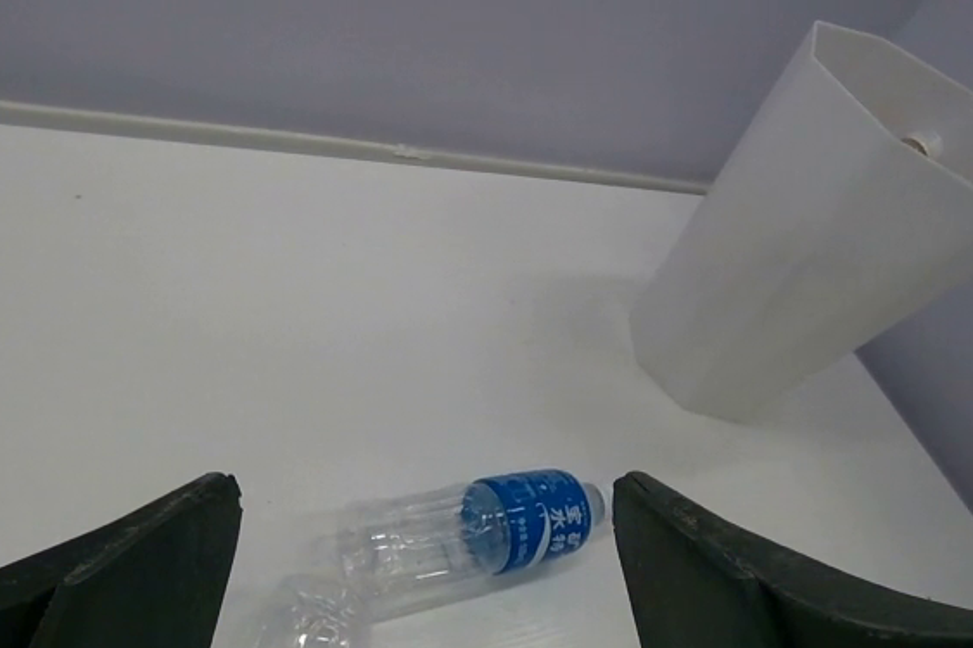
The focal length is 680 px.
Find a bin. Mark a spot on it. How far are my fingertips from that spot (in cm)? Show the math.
Where the fingertips would meet: pixel (426, 484), depth ≈ 14.9 cm
Bin: pixel (811, 227), depth ≈ 46.6 cm
Ahead = object depth - fingertip depth = 46.6 - 14.9 = 31.7 cm
Right of the fingertips ≈ 25.5 cm
Down from the fingertips ≈ -14.4 cm
Straight-line distance = √(ahead² + right² + down²) = √(31.7² + 25.5² + (-14.4)²) = 43.2 cm
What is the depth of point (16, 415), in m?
0.409
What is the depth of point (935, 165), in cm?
40.4
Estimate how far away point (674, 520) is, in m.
0.112
